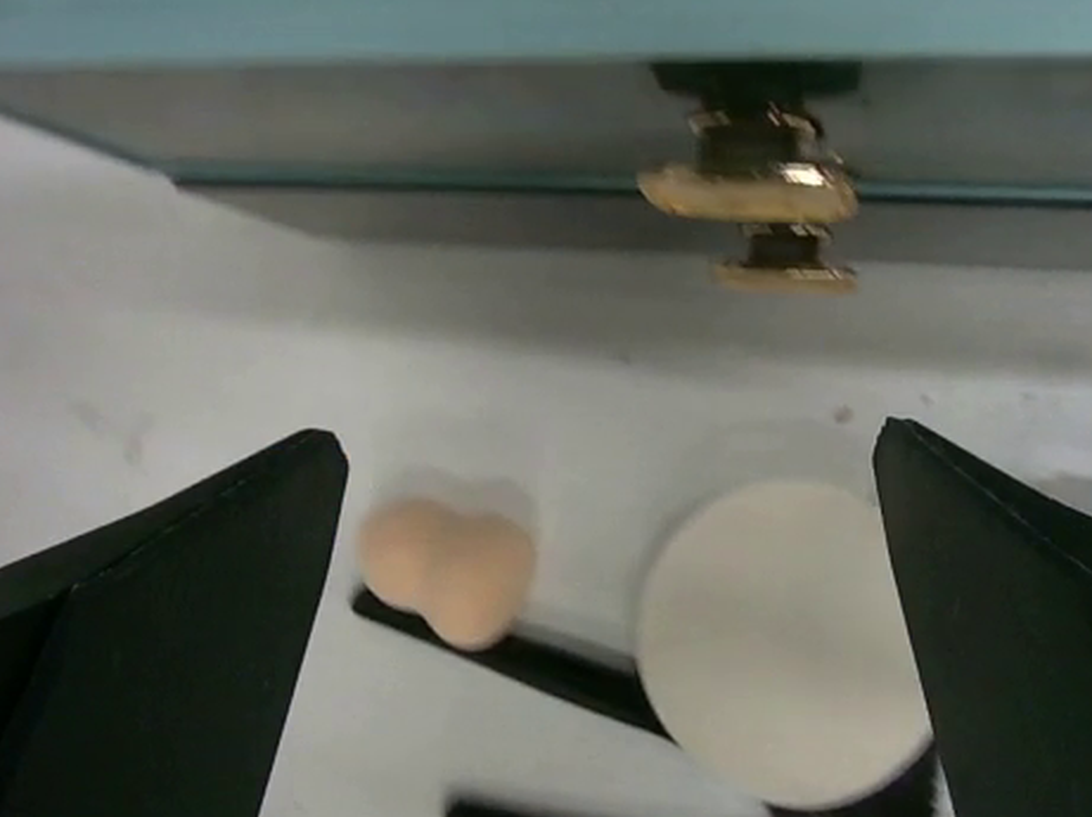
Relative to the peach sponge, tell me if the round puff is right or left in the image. right
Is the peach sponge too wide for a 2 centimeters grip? yes
